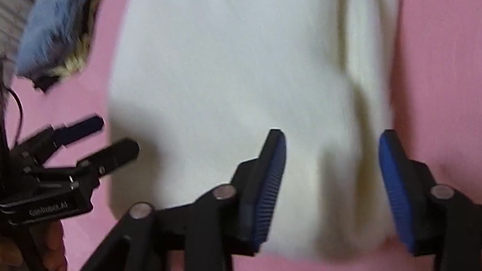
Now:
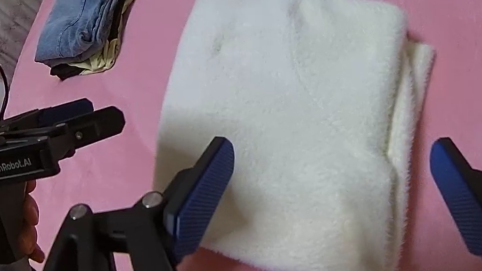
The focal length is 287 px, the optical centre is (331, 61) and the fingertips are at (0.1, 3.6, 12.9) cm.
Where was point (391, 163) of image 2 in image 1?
[352, 76]
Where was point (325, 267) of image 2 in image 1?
[282, 236]
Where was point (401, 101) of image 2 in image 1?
[357, 1]
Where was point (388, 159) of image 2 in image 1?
[346, 71]
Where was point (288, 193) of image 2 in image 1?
[233, 144]
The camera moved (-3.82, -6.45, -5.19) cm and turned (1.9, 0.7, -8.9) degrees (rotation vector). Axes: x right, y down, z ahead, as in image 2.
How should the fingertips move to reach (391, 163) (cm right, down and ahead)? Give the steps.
Same point in image 1: (352, 76)
Lens distortion: too large to triangulate
Depth ~ 23.6 cm
Right of the camera ~ 5.3 cm
Down from the camera ~ 8.9 cm
From the fingertips = (right, down, depth) - fingertips = (5.3, 8.9, 23.6) - (0.1, 3.6, 12.9) = (5.2, 5.3, 10.7) cm
Between the fingers? no
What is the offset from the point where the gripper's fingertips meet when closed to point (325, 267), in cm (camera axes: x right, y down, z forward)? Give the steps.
Same point in image 1: (282, 236)
Lens distortion: too large to triangulate
Depth ~ 18.4 cm
Right of the camera ~ -0.4 cm
Down from the camera ~ 16.3 cm
From the fingertips = (right, down, depth) - fingertips = (-0.4, 16.3, 18.4) - (0.1, 3.6, 12.9) = (-0.5, 12.7, 5.5) cm
Between the fingers? no
